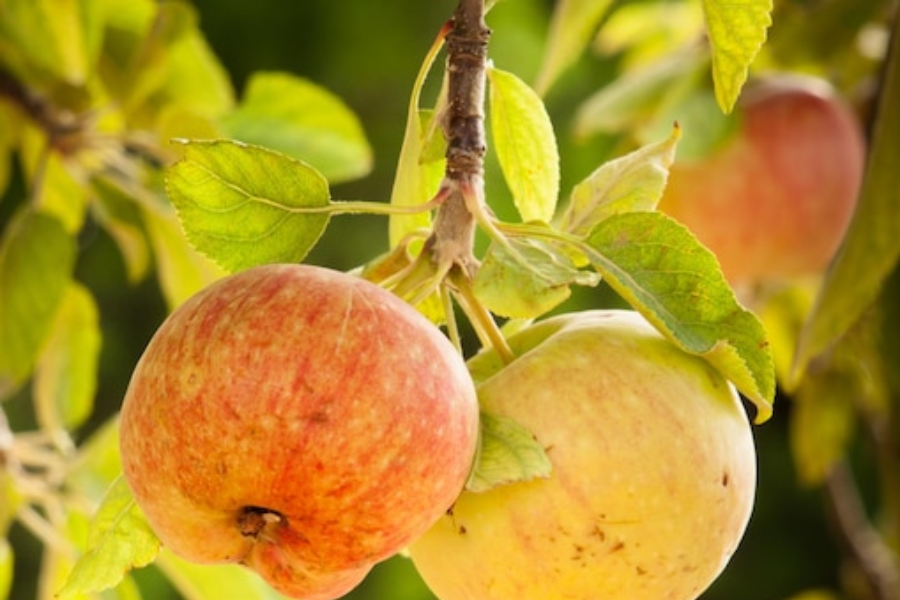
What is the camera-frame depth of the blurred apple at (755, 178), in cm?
98.0
